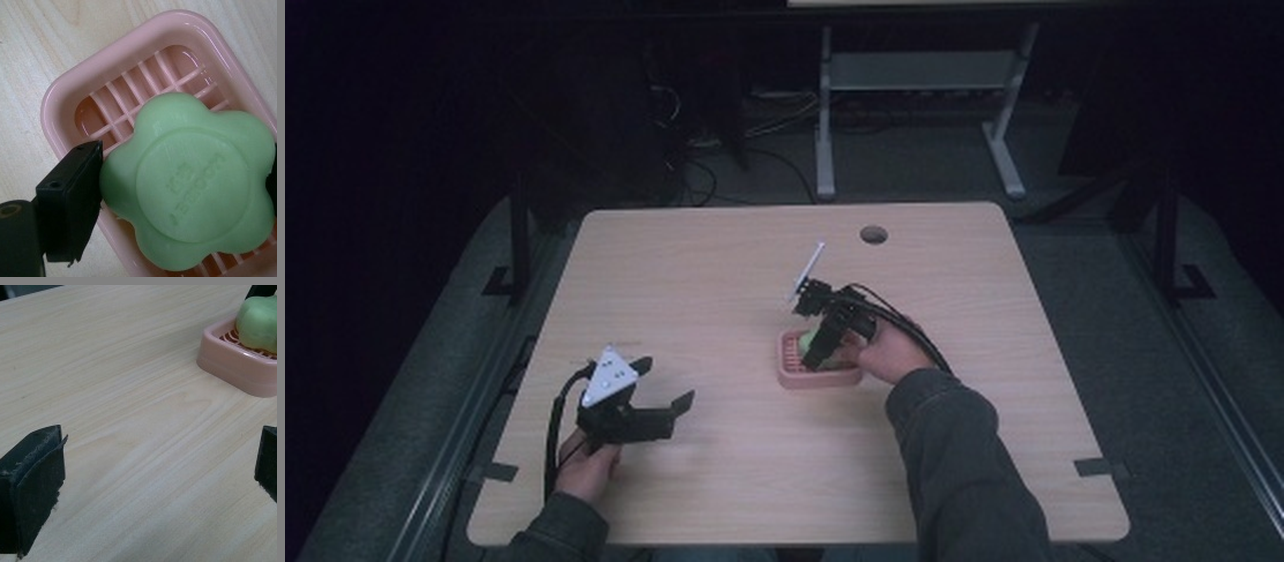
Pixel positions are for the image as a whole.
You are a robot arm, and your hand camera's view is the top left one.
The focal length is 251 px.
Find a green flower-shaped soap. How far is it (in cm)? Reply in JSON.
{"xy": [192, 185], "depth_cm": 8.2}
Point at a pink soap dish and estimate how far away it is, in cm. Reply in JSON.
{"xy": [88, 91], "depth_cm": 11.0}
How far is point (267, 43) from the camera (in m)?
0.130
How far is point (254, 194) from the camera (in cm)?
7.6
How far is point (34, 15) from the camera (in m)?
0.137
